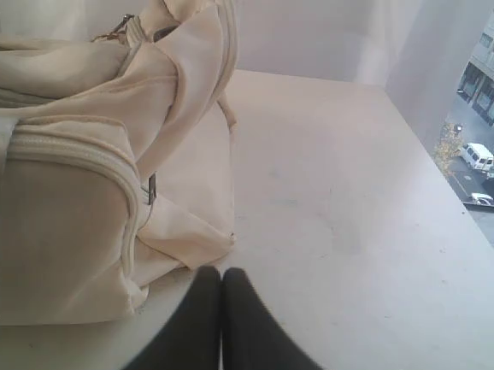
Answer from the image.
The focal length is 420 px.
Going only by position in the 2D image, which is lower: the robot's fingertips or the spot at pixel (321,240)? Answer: the robot's fingertips
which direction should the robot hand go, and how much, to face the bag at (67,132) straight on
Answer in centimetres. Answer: left: 5.8 cm; up: 3.4 cm
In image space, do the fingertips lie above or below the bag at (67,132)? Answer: below
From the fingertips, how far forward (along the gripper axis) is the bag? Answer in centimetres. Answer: 6.2 cm
